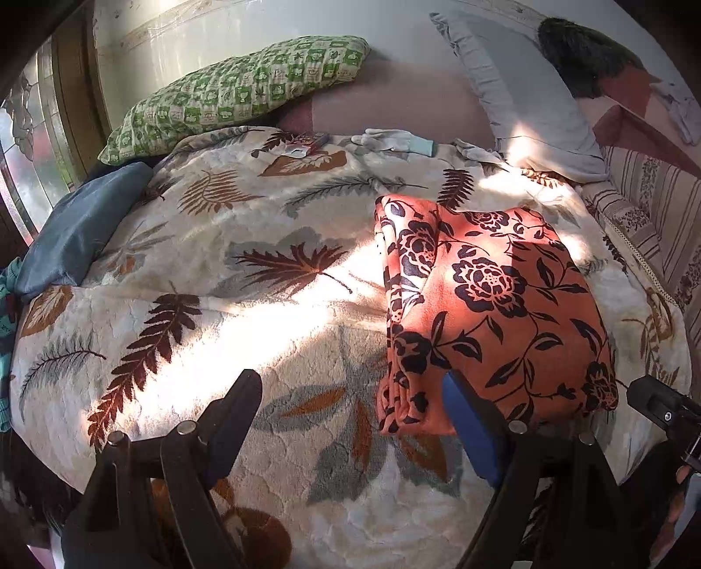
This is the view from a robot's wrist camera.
farther from camera: the leaf-print blanket seen at (x=218, y=272) than point (x=526, y=284)? Answer yes or no.
Answer:
yes
Point (x=215, y=290) vs point (x=268, y=223): is the first one farther from the camera? Answer yes or no.
Answer:
no
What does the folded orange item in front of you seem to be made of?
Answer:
It seems to be made of soft fabric.
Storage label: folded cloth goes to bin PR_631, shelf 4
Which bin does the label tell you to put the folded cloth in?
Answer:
The folded cloth should go in bin PR_631.
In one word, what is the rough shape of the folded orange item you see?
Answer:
Square
Compute the norm of the vector from the leaf-print blanket seen at (x=218, y=272) to point (x=498, y=145).
Answer:
about 60.4 cm
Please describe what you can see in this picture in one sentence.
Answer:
A folded orange cloth with a black floral pattern lies on a cream, leaf-patterned cover in patchy sunlight, with several pillows around the edges and dark gripper jaws in front.
